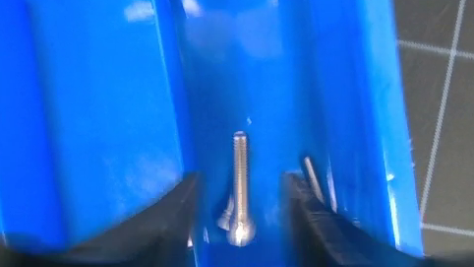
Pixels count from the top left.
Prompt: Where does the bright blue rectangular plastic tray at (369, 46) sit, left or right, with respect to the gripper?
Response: Right.

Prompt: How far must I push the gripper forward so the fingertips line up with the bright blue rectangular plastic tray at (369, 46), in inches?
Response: 1.5 inches.

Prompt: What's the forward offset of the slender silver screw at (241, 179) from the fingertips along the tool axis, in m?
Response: 0.036 metres.

